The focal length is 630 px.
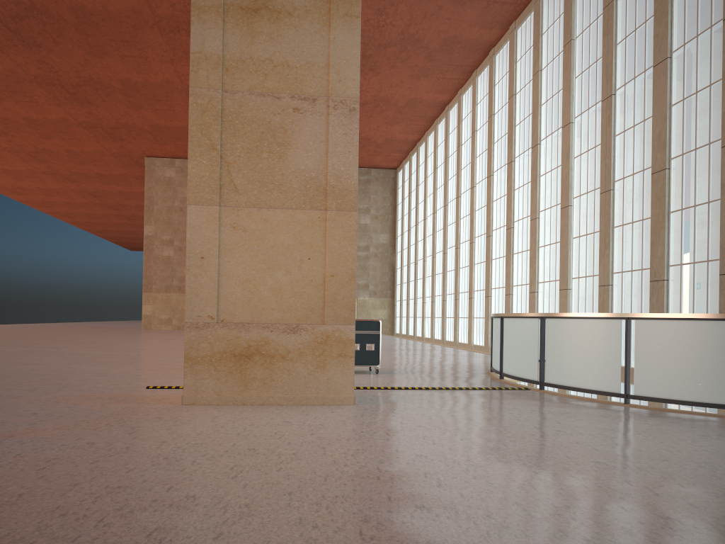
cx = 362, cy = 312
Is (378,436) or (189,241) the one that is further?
(189,241)

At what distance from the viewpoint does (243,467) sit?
21.5 ft

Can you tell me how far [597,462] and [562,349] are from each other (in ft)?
22.0

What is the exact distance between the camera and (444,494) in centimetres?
567

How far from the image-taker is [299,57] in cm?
1133

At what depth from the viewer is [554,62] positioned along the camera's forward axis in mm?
28314

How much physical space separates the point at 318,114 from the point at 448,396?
20.0ft

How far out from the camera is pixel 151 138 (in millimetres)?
56287

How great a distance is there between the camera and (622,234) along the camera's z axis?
2235 cm

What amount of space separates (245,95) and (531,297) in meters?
21.7

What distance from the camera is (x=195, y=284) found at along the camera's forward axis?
11039 millimetres

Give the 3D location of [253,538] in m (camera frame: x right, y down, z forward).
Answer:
(-0.78, 1.61, 4.47)

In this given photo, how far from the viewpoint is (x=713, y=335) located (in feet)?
35.8

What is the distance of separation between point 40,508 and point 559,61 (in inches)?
1119

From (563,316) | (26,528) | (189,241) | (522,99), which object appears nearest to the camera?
(26,528)

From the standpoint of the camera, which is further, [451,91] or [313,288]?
[451,91]

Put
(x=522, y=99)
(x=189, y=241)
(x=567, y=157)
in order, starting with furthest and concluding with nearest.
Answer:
(x=522, y=99) > (x=567, y=157) > (x=189, y=241)

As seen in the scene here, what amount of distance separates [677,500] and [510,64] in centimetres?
3205

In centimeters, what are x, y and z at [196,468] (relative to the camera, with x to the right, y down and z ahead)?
(-172, 161, 647)

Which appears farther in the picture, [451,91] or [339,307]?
[451,91]

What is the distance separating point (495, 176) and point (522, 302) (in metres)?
8.51

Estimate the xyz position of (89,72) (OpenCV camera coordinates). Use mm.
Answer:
(-17908, -15772, 41107)

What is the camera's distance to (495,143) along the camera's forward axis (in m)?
36.0
